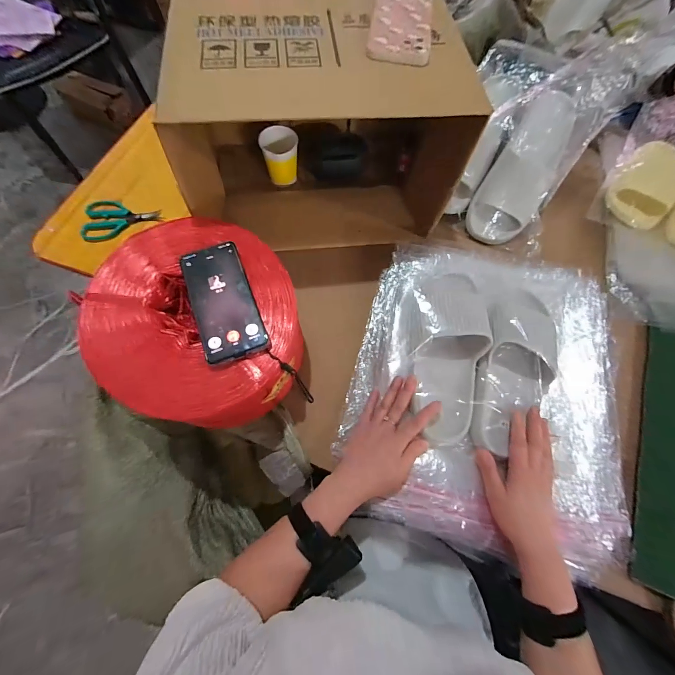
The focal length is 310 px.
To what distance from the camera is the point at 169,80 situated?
383mm

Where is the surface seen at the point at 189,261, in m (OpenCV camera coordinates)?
(-0.197, -0.101, 0.418)

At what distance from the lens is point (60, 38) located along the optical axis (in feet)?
4.312

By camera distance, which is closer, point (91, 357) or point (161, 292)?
point (91, 357)

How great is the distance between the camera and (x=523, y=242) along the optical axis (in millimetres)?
603

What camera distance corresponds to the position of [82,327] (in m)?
0.390

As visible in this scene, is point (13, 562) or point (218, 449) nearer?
point (218, 449)

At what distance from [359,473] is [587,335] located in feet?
1.395

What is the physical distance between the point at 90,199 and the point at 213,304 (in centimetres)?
54.5

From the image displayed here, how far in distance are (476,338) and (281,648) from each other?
1.340ft

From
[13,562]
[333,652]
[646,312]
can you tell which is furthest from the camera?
[13,562]

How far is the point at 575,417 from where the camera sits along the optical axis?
464 mm

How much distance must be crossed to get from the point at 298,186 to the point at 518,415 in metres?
0.594

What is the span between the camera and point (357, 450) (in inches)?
17.37

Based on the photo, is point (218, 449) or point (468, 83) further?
point (218, 449)

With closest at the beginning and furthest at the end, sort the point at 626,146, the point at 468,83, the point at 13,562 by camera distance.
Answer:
the point at 468,83, the point at 626,146, the point at 13,562

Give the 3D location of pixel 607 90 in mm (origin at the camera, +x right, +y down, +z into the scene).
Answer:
(472, -431, 549)

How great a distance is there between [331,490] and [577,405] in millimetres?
385

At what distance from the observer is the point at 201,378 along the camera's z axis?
0.368 meters

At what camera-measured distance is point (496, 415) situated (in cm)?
46.3

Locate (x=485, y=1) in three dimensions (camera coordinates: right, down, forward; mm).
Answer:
(402, -912, 852)

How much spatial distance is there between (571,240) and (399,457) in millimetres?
561

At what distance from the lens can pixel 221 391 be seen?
0.368 metres
